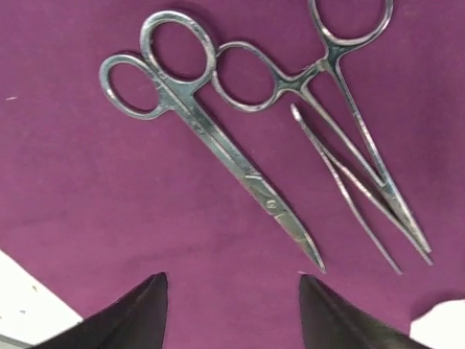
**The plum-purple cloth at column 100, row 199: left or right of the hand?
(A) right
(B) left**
B

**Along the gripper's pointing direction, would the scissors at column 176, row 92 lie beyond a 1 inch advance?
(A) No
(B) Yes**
B

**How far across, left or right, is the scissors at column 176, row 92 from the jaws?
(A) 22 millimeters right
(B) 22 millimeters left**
B

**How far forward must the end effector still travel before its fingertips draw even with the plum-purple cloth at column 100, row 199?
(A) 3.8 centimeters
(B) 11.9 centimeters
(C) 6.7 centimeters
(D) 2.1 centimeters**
C

